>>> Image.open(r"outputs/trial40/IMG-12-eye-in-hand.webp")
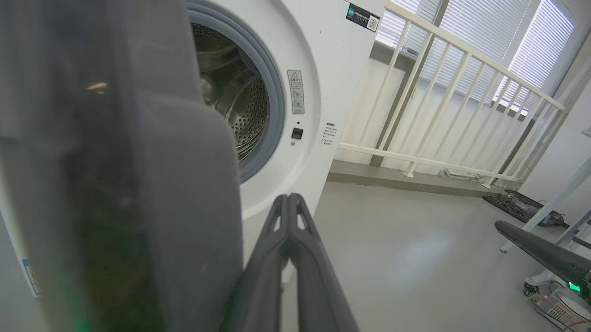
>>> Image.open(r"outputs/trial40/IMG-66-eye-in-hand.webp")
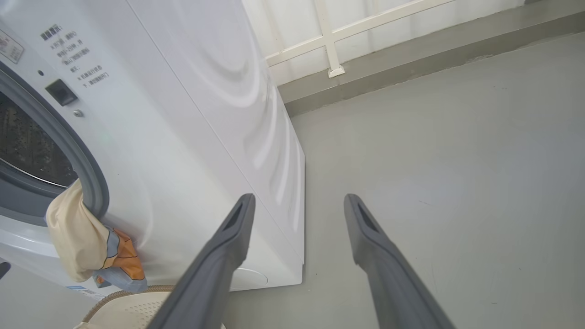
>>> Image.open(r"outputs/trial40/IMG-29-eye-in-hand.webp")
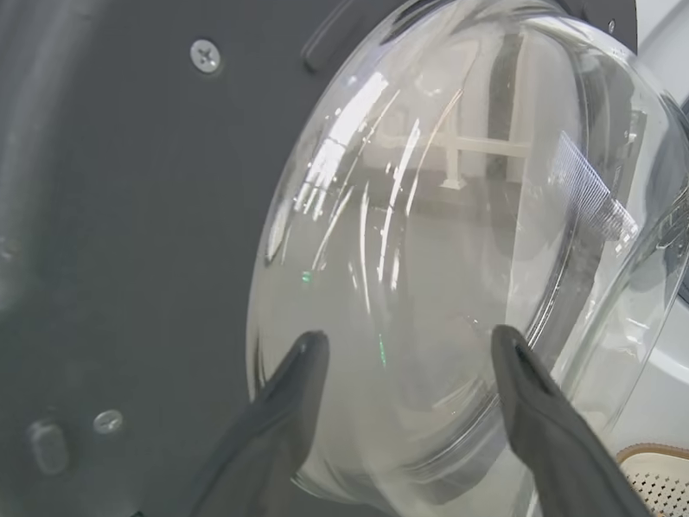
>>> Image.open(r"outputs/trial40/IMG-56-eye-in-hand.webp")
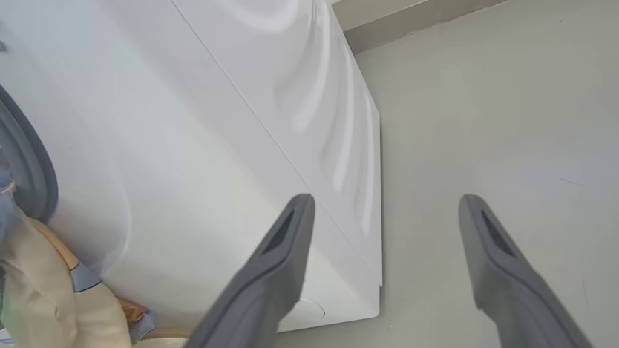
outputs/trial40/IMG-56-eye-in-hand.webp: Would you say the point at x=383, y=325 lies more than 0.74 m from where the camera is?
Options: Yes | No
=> No
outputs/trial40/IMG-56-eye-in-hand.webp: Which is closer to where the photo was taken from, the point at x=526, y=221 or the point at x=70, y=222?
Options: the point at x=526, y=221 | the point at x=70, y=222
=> the point at x=70, y=222
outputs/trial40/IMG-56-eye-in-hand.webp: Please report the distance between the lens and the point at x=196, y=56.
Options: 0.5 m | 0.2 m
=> 0.2 m
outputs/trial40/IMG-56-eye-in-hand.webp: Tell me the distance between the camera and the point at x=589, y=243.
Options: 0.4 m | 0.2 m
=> 0.4 m
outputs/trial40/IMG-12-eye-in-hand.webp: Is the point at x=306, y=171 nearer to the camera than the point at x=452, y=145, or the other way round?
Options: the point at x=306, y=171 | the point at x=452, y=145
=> the point at x=306, y=171
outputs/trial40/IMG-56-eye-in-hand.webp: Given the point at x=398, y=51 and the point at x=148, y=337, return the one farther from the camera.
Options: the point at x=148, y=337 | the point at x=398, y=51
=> the point at x=398, y=51
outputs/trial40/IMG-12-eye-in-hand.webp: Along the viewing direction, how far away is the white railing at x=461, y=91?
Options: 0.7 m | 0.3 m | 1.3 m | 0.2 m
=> 1.3 m
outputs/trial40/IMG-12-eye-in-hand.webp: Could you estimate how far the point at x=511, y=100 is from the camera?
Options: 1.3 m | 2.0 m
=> 1.3 m
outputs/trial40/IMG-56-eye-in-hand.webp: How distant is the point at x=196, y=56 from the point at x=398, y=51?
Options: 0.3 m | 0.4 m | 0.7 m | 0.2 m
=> 0.7 m
